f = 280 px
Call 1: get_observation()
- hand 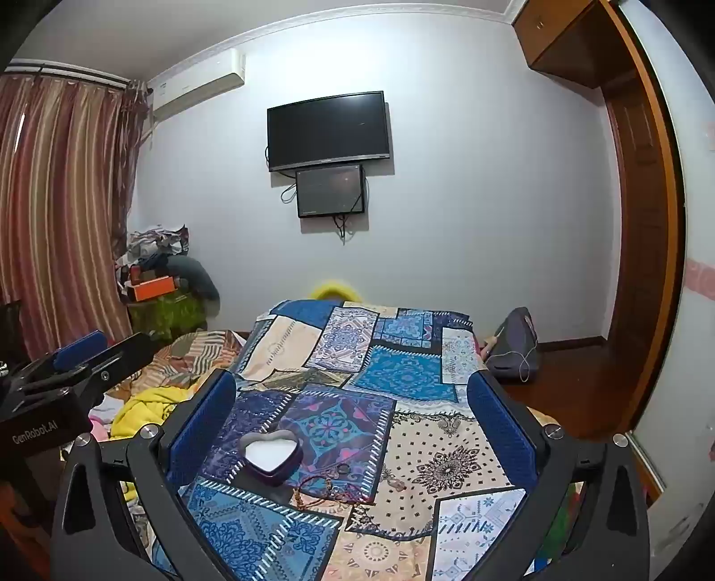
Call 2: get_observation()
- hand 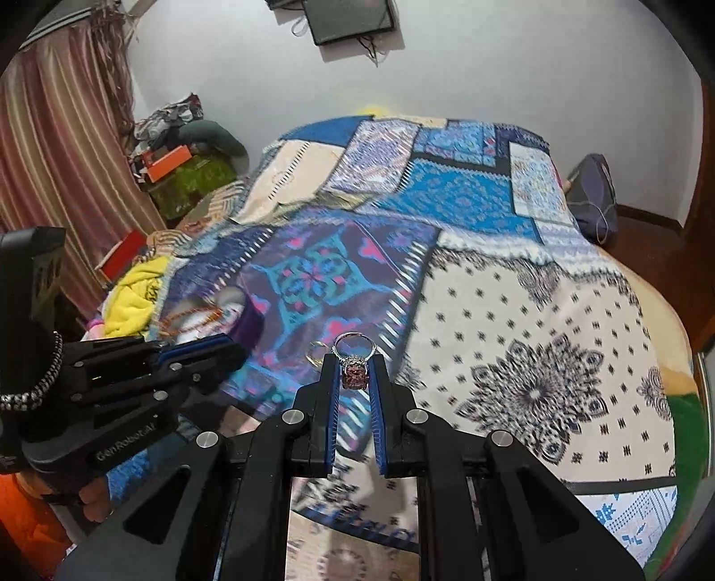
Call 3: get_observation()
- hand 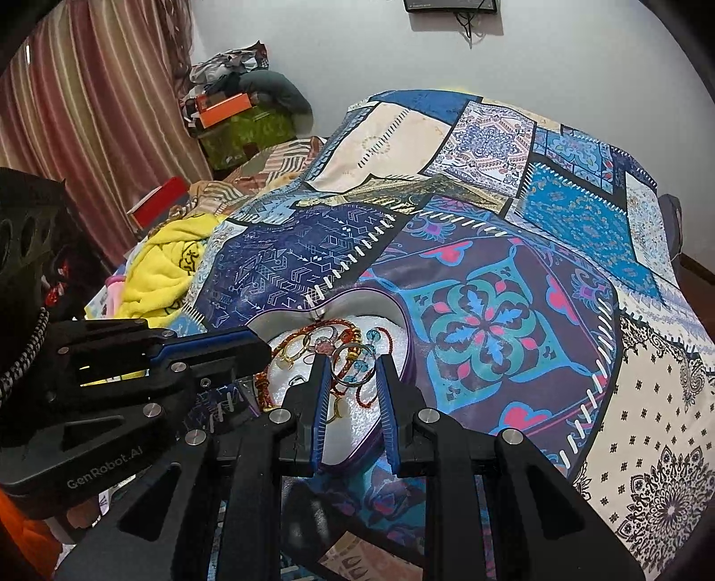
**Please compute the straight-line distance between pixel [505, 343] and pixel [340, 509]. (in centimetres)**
13

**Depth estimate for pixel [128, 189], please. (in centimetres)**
118

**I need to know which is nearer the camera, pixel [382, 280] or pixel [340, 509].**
pixel [340, 509]

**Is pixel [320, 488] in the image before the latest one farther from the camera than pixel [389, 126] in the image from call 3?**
No.

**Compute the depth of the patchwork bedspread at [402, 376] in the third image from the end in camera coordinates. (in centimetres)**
73

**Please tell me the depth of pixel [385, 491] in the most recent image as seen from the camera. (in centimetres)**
12

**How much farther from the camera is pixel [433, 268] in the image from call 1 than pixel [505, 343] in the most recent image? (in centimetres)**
145

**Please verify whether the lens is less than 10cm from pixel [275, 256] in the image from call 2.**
No.

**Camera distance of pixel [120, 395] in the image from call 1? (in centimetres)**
70

